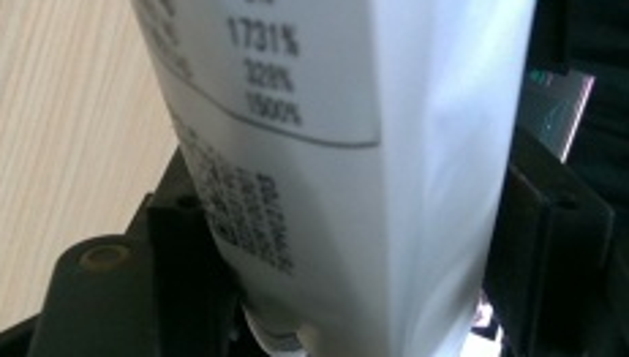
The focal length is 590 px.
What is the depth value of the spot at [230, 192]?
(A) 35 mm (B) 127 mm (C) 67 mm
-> C
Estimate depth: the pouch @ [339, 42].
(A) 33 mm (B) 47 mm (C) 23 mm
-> B
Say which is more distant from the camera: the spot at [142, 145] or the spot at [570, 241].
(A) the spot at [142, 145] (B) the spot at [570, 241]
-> A
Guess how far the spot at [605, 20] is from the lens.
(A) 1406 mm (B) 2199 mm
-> A
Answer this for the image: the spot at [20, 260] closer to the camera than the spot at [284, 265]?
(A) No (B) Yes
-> A
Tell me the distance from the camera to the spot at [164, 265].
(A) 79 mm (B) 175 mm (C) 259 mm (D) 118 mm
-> A
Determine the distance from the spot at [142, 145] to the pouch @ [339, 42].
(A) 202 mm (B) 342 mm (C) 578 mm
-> B
